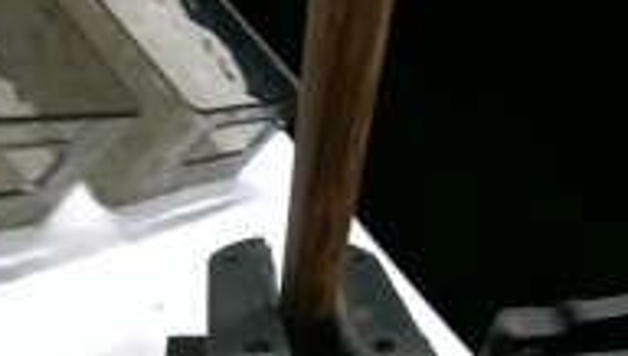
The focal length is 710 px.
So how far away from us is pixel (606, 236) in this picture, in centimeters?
Approx. 115.1 cm.
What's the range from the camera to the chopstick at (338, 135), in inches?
Approx. 3.0 in.
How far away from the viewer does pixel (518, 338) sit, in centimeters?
Approx. 20.6 cm.
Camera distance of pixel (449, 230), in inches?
Approx. 48.3 in.
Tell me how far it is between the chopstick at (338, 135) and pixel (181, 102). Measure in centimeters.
Approx. 27.5 cm.
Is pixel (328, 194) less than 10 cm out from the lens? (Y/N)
Y.
